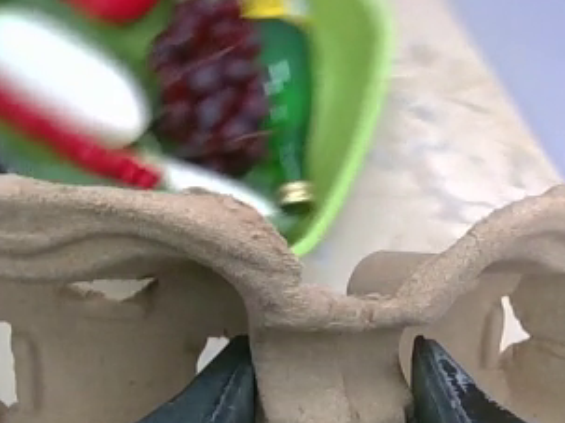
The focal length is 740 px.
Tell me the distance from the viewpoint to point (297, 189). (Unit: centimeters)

Around 53.2 cm.

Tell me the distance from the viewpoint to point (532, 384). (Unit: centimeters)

Around 18.5 cm.

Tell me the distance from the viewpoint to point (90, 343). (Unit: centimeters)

Around 16.6 cm.

